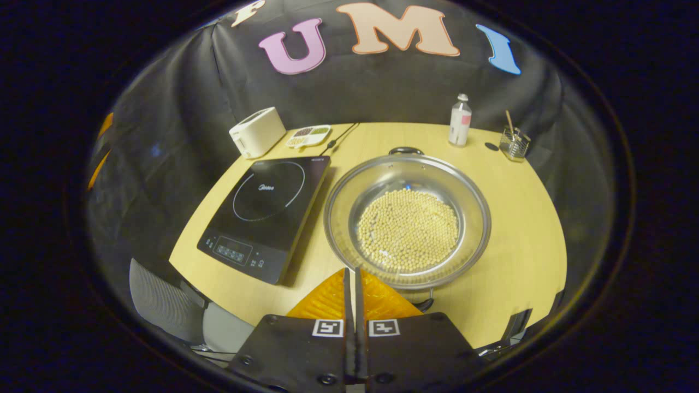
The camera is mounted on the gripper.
The estimated depth of point <235, 262> from the camera is 25.3 centimetres.
The camera depth at the cooktop seen at <262, 213> is 32.7 centimetres.
Along the camera's viewing axis, the pot seen at <407, 218> is 32.4 centimetres out.
Depth-wise, point <339, 152> exceeds point <425, 320> by 48.1 centimetres.
Depth-wise, of point <365, 184> and point <220, 118>, the nearer is point <365, 184>.
Looking through the camera, point <252, 227> is about 30.4 centimetres away.
The depth of point <205, 224> is 39.5 centimetres.
